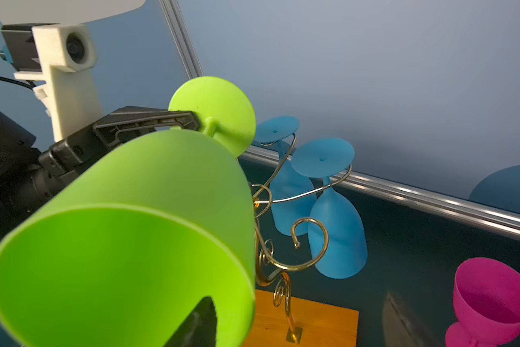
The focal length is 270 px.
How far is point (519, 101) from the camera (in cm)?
44.4
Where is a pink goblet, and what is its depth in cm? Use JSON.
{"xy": [494, 301], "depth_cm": 38.9}
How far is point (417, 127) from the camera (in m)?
0.567
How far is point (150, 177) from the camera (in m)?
0.090
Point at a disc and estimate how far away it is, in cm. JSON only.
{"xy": [209, 96], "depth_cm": 24.0}
